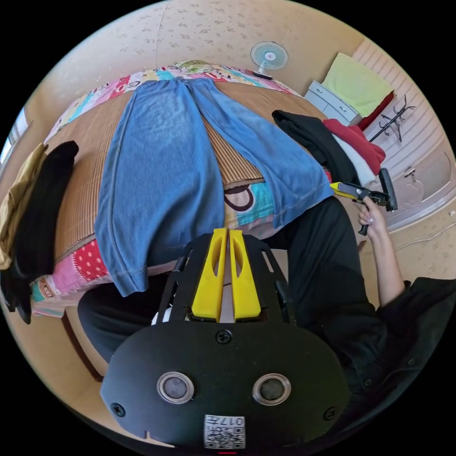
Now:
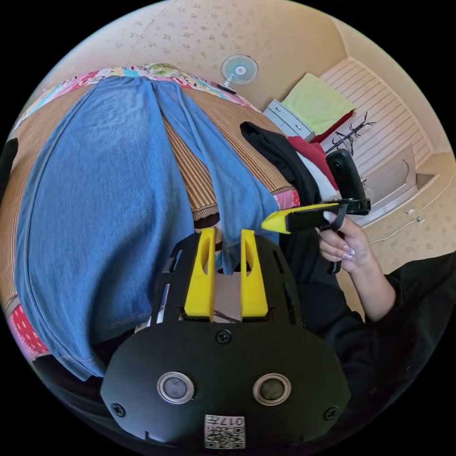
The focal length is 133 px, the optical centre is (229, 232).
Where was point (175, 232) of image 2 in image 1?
[211, 195]
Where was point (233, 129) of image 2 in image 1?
[267, 117]
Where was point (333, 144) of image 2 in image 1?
[381, 127]
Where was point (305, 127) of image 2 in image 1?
[349, 108]
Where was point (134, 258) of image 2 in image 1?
[185, 208]
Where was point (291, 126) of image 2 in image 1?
[335, 107]
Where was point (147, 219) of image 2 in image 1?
[194, 187]
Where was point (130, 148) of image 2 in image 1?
[181, 145]
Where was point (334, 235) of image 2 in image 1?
moved
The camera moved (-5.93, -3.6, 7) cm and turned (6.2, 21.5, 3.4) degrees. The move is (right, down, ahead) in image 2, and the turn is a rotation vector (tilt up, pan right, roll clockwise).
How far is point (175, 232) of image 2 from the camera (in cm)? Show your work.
Match in image 1: (211, 195)
Lens distortion: small
Corrected for the turn = (211, 195) rotated by (-6.2, -21.5, -3.4) degrees = (154, 209)
Shift in y = 209 − 232 = -23 px
Pixels from centre = 209 − 232 = -23 px
Depth = (focal length × move down − pixels from centre × move ahead) / shift = (133 × (-3.6) − (-23) × 7) / (-23) = (-478.8 − (-161)) / (-23) = -317.8 / (-23) = 13.8 cm
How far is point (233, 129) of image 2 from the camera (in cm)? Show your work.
Match in image 1: (267, 117)
Lens distortion: too large to triangulate
Estimated depth ≈ 41.2 cm
